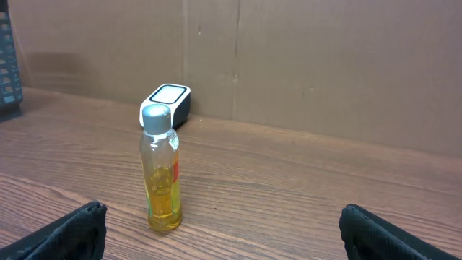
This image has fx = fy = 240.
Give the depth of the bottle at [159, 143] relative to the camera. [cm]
Its depth is about 26.3 centimeters.
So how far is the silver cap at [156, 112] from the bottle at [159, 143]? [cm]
Roughly 3.6 centimeters.
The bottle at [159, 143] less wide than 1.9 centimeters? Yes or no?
no
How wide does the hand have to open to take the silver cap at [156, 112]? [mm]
Best guess: 29 millimeters.
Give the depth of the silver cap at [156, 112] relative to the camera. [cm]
Depth: 25.4 centimeters.
